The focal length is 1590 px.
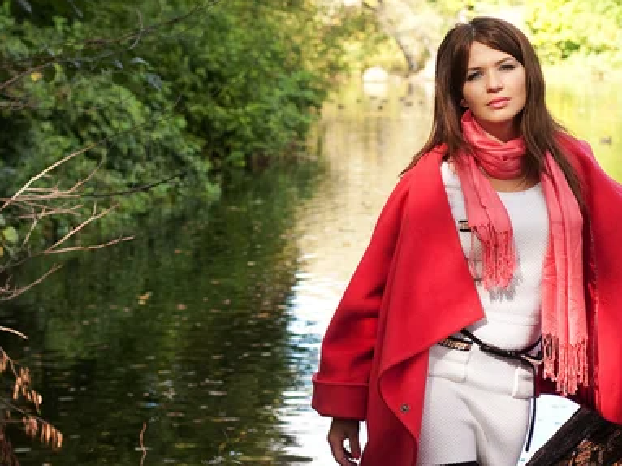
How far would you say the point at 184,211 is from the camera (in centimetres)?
1752

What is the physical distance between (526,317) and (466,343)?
0.46 feet

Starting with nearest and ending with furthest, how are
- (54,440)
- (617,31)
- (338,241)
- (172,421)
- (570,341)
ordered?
1. (570,341)
2. (54,440)
3. (172,421)
4. (338,241)
5. (617,31)

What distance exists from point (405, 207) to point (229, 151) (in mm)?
18958

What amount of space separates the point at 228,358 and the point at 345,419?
6372 millimetres

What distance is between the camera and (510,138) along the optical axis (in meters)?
3.33

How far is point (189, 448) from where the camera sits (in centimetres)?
751

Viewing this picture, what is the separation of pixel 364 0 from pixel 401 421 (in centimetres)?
4931

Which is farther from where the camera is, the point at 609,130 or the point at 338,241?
the point at 609,130

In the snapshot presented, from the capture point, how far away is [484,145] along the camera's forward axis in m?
3.21

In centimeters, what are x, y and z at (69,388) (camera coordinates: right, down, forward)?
(-135, 87, 894)

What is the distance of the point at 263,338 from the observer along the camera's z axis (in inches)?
401

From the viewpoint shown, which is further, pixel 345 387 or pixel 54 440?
pixel 54 440

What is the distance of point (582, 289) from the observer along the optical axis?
10.5 feet

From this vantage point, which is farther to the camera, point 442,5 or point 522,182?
point 442,5

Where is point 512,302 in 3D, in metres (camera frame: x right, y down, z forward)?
(0.41, 0.14, 3.24)

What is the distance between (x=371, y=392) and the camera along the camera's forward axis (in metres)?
3.23

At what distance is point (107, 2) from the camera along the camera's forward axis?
1857cm

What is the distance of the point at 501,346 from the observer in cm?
322

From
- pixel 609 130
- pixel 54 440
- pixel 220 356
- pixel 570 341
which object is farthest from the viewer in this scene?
pixel 609 130

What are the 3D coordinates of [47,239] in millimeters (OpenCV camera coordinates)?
(-2394, 59, 14552)

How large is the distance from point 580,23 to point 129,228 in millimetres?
41181

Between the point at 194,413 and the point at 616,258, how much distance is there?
17.2ft
